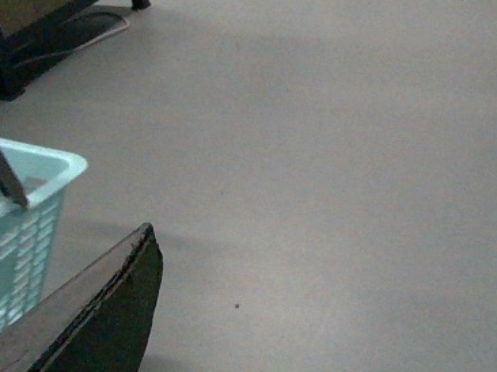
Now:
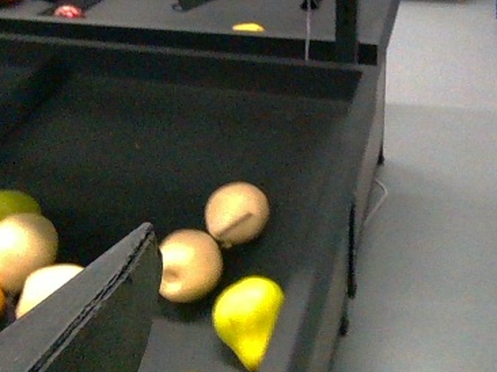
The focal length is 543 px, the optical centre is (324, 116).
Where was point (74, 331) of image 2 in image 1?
on the gripper
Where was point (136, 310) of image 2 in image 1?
on the gripper
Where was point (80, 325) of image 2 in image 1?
on the gripper
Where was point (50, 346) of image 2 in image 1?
on the gripper
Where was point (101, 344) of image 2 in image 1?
on the gripper
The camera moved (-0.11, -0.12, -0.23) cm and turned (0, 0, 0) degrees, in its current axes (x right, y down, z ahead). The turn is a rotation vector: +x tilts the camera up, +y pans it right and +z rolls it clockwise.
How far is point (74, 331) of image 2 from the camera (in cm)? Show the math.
Same point in image 1: it moves with the camera, so can't triangulate
Estimated depth ≈ 7.5 cm
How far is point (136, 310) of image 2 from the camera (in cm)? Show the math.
Same point in image 1: it moves with the camera, so can't triangulate
Estimated depth ≈ 9.2 cm
